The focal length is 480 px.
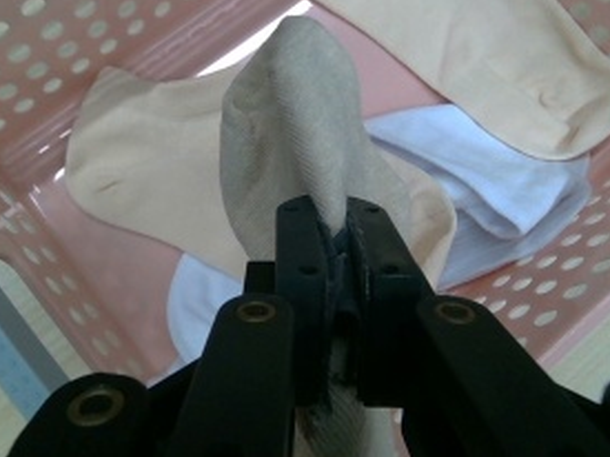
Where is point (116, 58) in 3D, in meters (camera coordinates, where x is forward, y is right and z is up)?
(0.218, -0.088, 0.079)

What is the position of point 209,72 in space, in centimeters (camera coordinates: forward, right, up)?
(23.3, -4.7, 7.7)

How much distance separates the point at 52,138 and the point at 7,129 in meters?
0.019

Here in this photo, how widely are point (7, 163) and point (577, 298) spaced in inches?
9.64

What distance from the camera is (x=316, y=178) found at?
0.114 meters

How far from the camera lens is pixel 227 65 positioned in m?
0.234

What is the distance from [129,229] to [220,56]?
0.314ft

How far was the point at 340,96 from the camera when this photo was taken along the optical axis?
0.132 metres

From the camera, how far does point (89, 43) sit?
7.78 inches

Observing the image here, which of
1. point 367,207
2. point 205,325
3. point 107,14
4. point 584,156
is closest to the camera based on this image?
point 367,207

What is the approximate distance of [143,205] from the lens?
22.3 centimetres

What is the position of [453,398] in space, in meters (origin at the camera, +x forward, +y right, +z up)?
(0.063, 0.019, -0.022)

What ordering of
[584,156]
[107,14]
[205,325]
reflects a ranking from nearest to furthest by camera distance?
[107,14], [205,325], [584,156]

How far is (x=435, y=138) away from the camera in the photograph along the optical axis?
0.231 metres

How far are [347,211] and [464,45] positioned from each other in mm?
175

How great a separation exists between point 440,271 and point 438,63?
10.9 cm

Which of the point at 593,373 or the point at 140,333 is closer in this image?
the point at 140,333

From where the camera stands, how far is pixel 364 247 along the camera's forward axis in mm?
91

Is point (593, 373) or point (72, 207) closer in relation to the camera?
point (72, 207)

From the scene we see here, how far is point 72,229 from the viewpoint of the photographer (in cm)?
22.1

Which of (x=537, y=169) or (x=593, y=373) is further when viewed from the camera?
(x=593, y=373)

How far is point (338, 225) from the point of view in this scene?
0.361 feet

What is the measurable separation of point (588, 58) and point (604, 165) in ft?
0.181
